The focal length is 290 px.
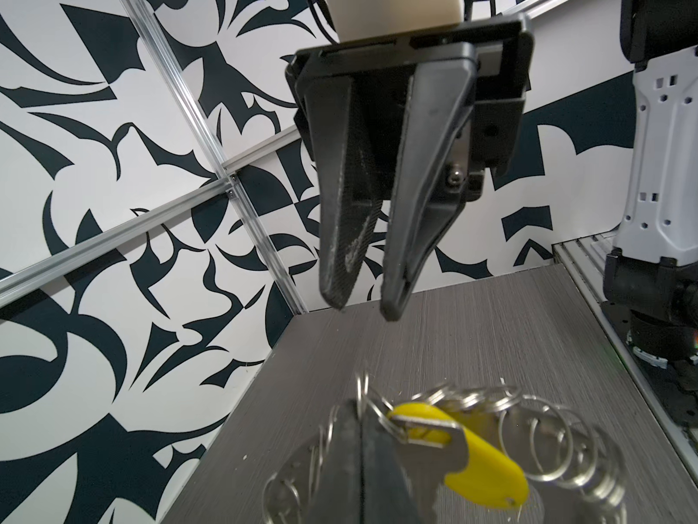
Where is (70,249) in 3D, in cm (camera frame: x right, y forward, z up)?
(-44.1, 47.8, 2.0)

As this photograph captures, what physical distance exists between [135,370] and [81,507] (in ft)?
0.59

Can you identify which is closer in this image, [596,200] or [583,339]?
[583,339]

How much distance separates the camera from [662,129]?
0.894 ft

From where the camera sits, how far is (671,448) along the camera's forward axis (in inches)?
11.92

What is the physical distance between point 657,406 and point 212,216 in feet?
2.88

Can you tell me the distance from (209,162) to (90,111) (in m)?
0.25

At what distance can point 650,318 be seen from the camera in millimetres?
349

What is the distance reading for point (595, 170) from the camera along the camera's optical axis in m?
0.57

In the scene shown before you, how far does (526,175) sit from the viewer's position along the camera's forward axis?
1.987 feet

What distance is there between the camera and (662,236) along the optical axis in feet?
0.96

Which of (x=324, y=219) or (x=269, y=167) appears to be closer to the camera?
(x=324, y=219)

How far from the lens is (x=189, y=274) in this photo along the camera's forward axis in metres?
0.69

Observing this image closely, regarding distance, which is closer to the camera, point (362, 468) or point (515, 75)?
point (362, 468)

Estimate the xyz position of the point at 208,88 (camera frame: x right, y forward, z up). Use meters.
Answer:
(-0.351, 0.726, 0.406)

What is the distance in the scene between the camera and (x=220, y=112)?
746 mm

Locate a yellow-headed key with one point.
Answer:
[477,461]

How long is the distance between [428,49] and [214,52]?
0.78 metres
